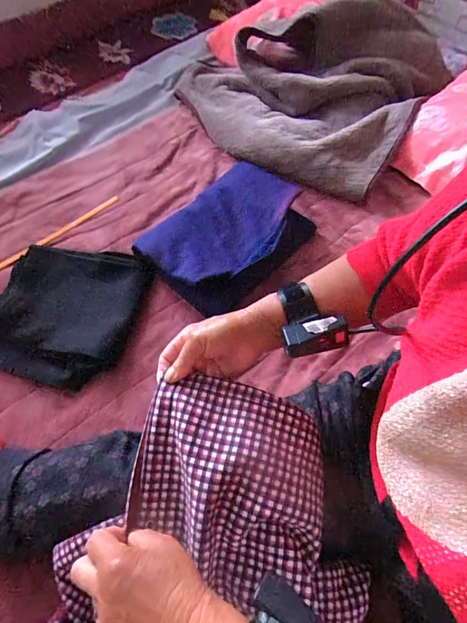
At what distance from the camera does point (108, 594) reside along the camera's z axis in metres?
0.298

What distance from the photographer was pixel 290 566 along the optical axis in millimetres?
358

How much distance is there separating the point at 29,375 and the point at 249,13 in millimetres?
1222

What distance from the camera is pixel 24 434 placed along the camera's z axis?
594 mm

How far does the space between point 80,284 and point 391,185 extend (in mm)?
677

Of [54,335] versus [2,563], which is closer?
[2,563]

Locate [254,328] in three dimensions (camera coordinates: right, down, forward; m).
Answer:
(0.024, 0.019, 0.411)

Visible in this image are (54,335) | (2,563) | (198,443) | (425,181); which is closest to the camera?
(198,443)

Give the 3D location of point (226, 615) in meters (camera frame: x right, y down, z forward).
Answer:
(-0.005, 0.234, 0.277)

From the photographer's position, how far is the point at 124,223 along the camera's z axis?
0.822 meters

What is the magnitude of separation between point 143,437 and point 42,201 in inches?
27.64

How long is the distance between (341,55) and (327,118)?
0.408 metres

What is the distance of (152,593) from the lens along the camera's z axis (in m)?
0.288

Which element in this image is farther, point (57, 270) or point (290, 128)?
point (290, 128)

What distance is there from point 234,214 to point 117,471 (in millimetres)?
521

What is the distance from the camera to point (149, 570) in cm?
29.8

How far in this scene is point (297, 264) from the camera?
2.412ft

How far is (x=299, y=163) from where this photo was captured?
0.810m

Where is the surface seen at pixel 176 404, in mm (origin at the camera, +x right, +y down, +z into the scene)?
(-63, 102, 401)

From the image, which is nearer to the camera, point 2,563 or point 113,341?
point 2,563

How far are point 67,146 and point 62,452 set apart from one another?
0.768m

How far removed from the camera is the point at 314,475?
0.392 metres

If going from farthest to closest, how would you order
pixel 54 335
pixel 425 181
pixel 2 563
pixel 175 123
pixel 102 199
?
1. pixel 175 123
2. pixel 102 199
3. pixel 425 181
4. pixel 54 335
5. pixel 2 563
